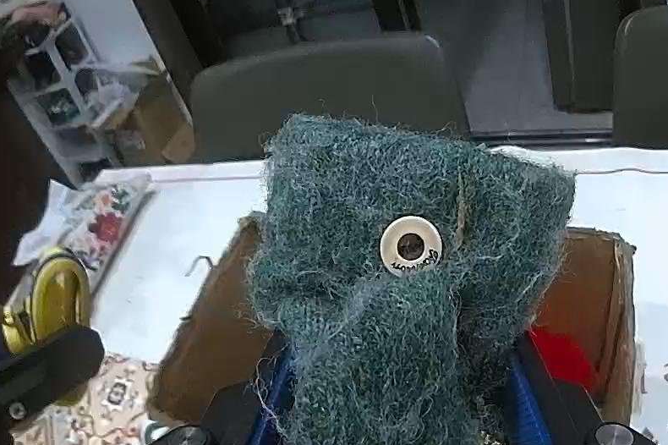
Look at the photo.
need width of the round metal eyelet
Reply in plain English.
The estimated width of the round metal eyelet is 1.1 centimetres.
